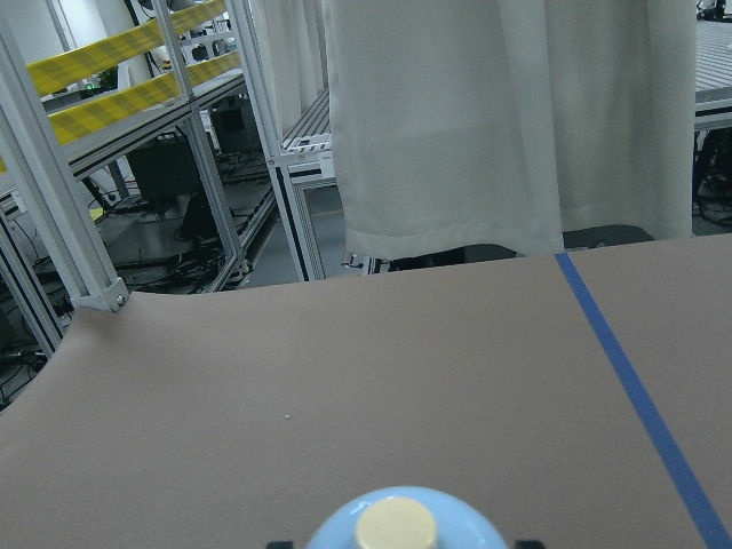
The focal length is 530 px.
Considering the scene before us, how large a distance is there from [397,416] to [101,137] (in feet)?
5.028

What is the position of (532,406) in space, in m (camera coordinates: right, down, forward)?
(0.090, 0.071, 0.288)

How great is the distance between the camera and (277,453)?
0.962 feet

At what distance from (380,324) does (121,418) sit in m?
0.183

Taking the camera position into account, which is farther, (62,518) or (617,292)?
(617,292)

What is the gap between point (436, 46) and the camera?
34.93 inches

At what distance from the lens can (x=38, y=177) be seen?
40.0cm

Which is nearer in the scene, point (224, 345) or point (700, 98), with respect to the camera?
point (224, 345)

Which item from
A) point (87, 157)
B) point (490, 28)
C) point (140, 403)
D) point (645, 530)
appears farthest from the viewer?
point (87, 157)

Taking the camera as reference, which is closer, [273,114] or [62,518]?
[62,518]

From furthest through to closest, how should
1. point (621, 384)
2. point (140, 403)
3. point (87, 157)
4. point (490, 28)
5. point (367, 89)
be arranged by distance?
point (87, 157)
point (367, 89)
point (490, 28)
point (140, 403)
point (621, 384)

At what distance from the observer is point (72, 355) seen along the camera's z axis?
418 mm

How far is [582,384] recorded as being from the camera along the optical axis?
11.64 inches

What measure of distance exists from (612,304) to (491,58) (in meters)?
0.648

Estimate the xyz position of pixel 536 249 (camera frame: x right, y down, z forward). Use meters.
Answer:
(0.309, -0.048, 0.959)

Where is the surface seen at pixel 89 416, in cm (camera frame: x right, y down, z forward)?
(-18.2, 9.2, 34.9)

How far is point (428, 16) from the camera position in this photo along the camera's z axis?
2.835 feet

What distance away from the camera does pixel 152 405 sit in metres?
0.349

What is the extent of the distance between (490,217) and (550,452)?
2.643 ft

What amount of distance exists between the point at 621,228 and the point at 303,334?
856 mm

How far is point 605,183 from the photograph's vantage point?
0.992 metres

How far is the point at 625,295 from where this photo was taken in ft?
1.186

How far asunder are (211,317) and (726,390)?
13.96 inches
